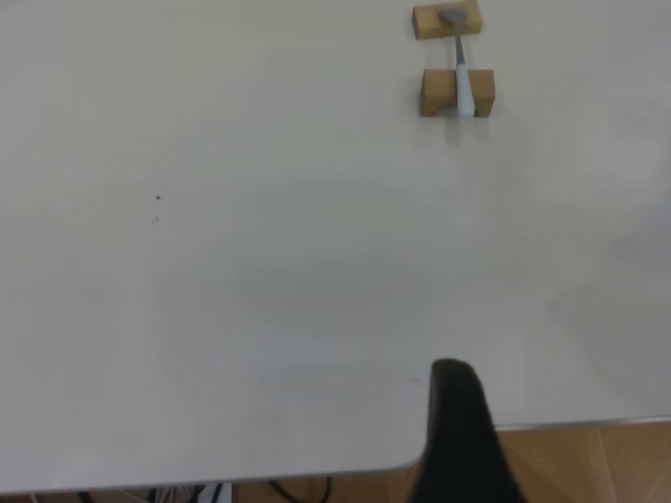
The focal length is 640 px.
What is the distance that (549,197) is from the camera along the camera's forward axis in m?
0.543

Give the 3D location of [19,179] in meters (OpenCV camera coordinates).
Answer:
(-0.282, -0.069, 0.567)

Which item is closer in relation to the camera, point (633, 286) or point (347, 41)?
point (633, 286)

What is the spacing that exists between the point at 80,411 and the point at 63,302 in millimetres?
91

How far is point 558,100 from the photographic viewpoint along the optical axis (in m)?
0.589

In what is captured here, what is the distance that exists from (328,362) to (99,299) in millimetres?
191

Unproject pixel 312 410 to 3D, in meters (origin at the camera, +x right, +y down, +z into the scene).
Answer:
(-0.021, 0.110, 0.468)

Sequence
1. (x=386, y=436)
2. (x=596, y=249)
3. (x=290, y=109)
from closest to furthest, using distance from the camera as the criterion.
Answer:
1. (x=386, y=436)
2. (x=596, y=249)
3. (x=290, y=109)

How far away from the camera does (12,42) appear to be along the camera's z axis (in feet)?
2.102

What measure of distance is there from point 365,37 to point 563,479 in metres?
1.125

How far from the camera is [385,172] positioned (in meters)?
0.559

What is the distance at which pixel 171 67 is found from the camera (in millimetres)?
620

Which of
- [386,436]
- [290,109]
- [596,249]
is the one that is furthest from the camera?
[290,109]

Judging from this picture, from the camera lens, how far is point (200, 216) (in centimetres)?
54.5

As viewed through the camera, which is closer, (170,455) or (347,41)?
(170,455)

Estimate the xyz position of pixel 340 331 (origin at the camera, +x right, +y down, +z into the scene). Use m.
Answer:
(-0.002, 0.056, 0.494)

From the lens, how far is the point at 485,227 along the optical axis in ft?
1.743

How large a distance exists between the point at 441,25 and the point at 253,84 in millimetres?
190

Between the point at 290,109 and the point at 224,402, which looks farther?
the point at 290,109

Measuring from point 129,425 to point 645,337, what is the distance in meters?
0.386

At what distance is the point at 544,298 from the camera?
19.75 inches

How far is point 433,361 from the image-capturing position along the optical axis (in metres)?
0.481

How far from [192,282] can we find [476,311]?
226 mm
